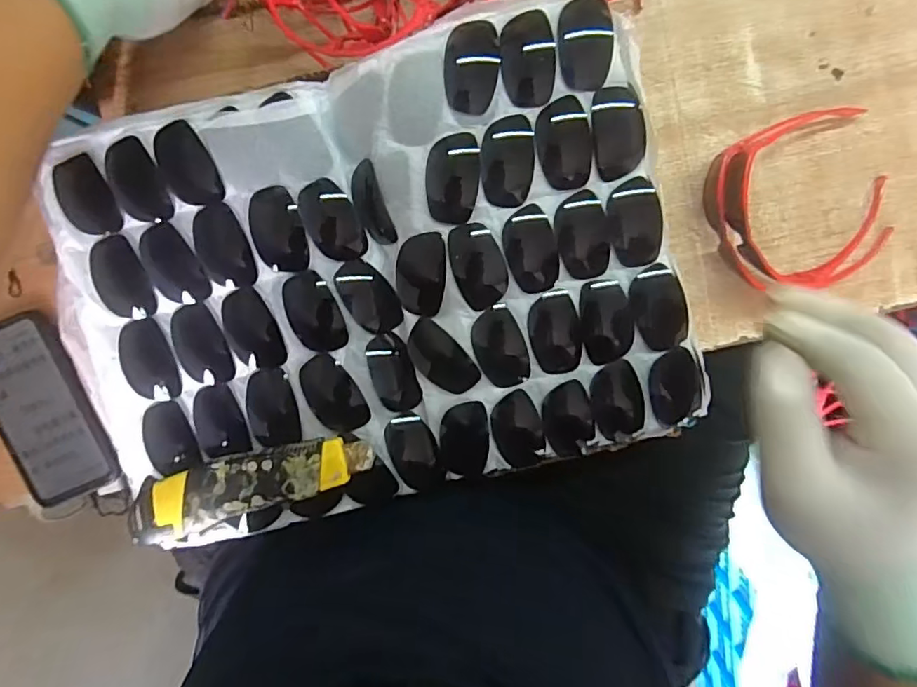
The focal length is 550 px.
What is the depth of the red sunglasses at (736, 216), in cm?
43.1
